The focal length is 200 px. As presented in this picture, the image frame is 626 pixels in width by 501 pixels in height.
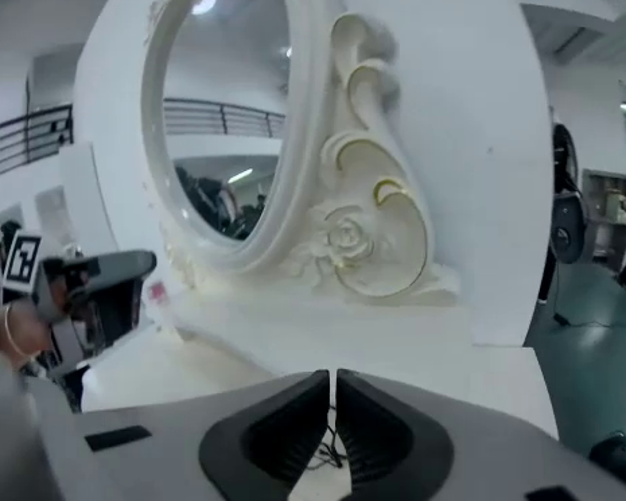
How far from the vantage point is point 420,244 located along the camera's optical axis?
188mm

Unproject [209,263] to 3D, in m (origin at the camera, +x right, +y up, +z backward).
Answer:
(-0.215, -0.024, -0.403)

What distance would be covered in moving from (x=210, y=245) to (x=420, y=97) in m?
0.423

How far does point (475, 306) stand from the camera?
19.3 centimetres

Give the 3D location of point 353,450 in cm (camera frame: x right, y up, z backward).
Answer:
(1.7, -9.9, -7.2)

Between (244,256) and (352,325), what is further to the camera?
(244,256)

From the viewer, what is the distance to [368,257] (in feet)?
0.726

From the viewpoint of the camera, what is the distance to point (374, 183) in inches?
7.65

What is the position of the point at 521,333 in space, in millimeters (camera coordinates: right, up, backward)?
(282, -109, -178)

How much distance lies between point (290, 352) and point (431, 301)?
0.574ft

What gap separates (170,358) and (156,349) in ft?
0.277

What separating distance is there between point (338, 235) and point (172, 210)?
43.2 cm

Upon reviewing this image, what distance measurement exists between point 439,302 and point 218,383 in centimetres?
35.9

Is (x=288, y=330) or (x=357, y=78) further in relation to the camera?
(x=288, y=330)

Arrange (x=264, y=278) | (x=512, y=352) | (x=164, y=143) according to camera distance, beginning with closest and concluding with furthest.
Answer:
(x=512, y=352) < (x=264, y=278) < (x=164, y=143)

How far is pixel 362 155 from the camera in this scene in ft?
0.618

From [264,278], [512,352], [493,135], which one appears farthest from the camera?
[264,278]

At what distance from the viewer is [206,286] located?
486 millimetres

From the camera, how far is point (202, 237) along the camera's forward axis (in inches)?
16.73

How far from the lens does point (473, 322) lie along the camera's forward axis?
20.2 cm

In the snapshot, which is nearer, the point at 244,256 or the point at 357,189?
the point at 357,189

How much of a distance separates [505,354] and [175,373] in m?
0.568

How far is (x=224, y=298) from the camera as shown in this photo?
41.6 centimetres
